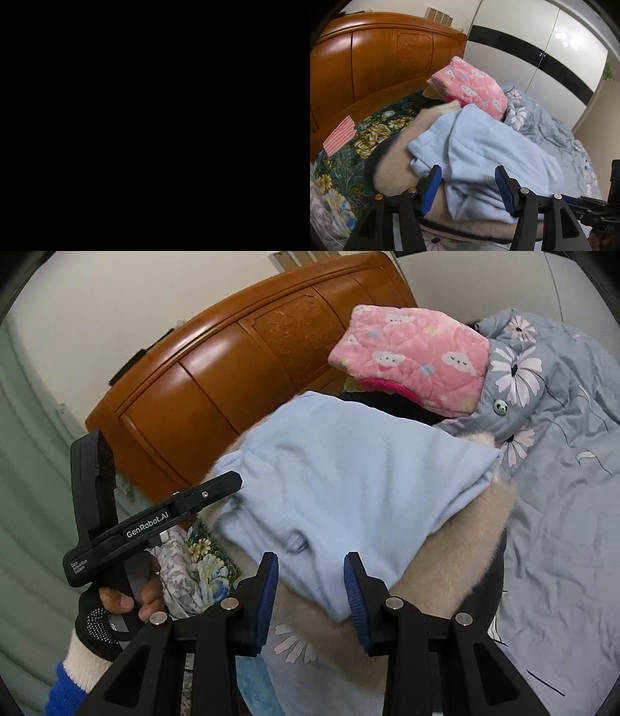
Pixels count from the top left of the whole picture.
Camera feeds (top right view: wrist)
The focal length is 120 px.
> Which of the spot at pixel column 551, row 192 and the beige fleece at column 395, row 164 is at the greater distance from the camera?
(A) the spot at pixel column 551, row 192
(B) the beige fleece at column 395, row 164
A
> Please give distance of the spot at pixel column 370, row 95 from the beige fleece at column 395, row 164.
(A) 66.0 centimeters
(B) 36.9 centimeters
A
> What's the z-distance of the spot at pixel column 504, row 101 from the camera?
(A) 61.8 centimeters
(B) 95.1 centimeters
A
